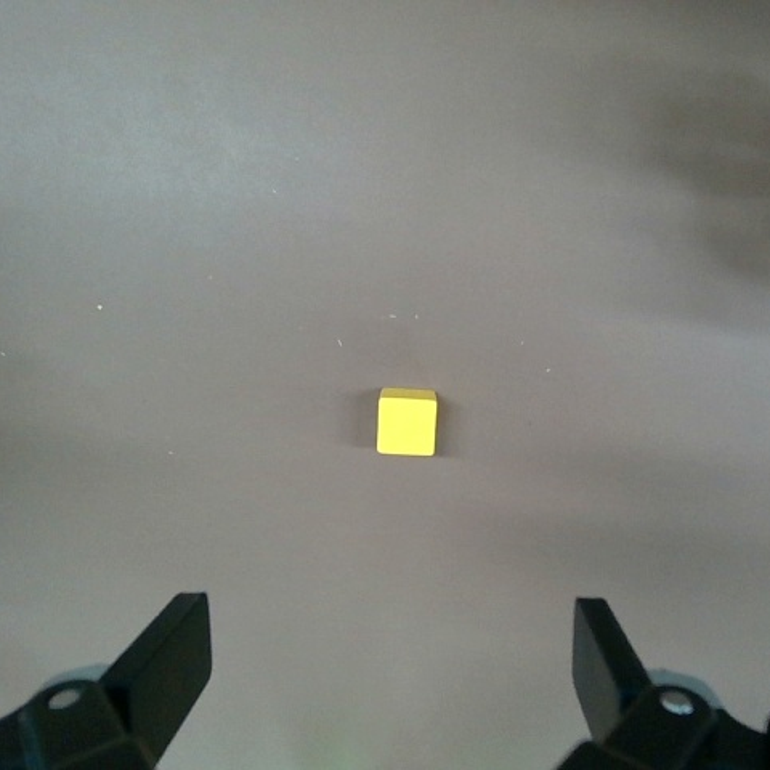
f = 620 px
How far is the block from my fingertips, in cm? Leave out the unit. 37.4
